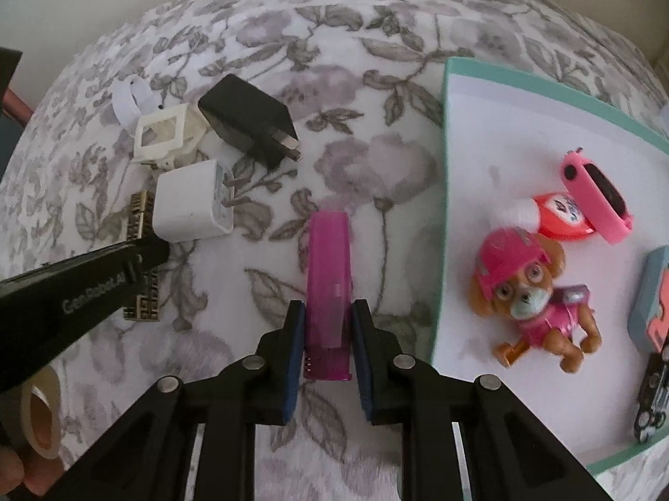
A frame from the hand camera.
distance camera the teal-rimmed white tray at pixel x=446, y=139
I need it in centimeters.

Estimated at 11.8 cm.

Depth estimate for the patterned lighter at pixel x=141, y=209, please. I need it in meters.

The camera is 0.147 m from the patterned lighter at pixel x=141, y=209.

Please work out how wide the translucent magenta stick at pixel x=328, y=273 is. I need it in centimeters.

Best guess: 2.0 cm.

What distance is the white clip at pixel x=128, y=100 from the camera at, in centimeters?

Roughly 17.1 cm.

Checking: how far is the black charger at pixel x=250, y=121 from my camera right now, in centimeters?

I'd say 13.5 cm.

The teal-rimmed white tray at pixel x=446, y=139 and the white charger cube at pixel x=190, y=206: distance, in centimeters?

I'd say 13.2 cm.

